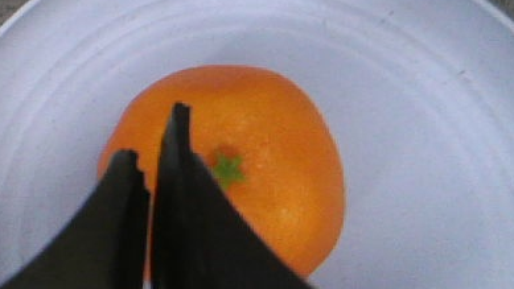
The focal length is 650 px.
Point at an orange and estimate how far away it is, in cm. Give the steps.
Position in the image: (259, 132)
Edges: (137, 98), (343, 201)
Apparent size = sqrt((343 - 137)**2 + (201 - 98)**2) = 230 px
Physical size ~ 6.6 cm
Distance = focal length * physical size / apparent size = 650 * 6.6 / 230 = 18.7 cm
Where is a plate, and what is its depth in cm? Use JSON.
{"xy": [456, 120], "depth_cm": 23.3}
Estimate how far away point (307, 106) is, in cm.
19.1
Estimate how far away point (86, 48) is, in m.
0.240
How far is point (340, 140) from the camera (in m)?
0.238
